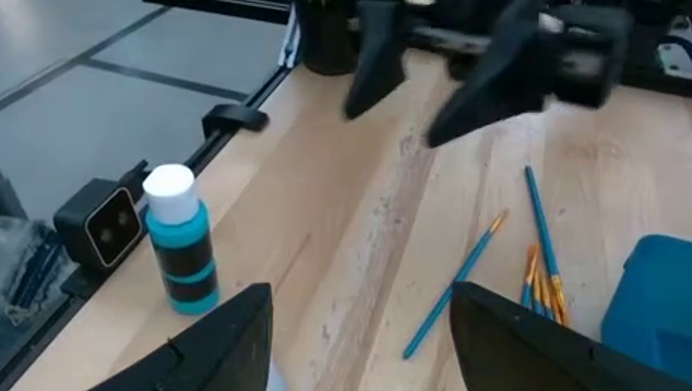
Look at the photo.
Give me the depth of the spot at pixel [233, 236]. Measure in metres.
The camera is 0.361 m from the spot at pixel [233, 236].
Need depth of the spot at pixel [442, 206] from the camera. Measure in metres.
Its depth is about 0.401 m.
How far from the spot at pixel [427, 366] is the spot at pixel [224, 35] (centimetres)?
roughly 253.9 cm
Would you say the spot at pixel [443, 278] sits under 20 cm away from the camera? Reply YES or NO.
NO.
